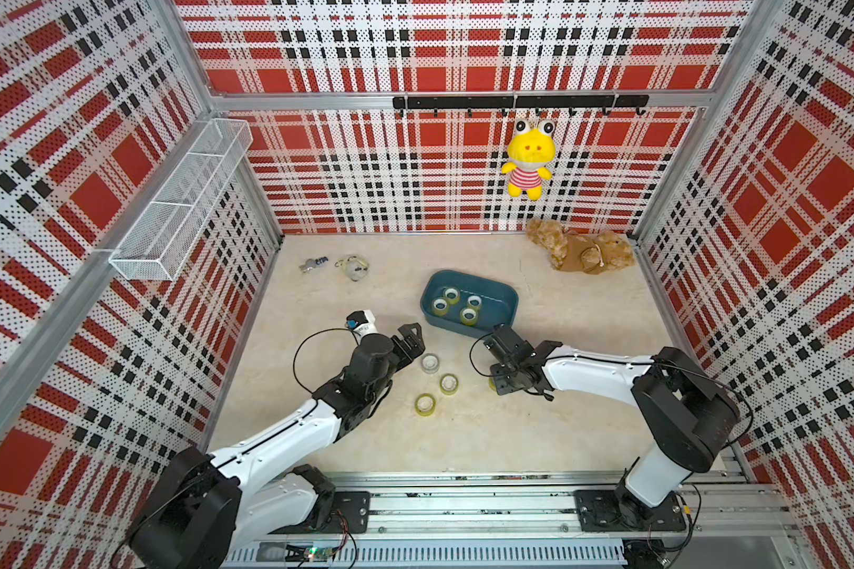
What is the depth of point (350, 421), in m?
0.609
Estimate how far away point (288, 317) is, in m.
1.052
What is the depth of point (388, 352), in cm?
64.2
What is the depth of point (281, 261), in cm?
118.7
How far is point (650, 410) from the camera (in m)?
0.476
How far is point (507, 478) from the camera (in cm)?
81.5
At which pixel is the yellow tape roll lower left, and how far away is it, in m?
(424, 405), 0.890 m
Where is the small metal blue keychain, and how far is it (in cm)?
(310, 265), 113.2 cm
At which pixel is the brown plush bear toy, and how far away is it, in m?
(604, 253), 1.079 m
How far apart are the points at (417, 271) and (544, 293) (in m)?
0.376
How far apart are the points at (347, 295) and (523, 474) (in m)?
0.639
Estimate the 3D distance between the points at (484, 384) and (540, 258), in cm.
45.2
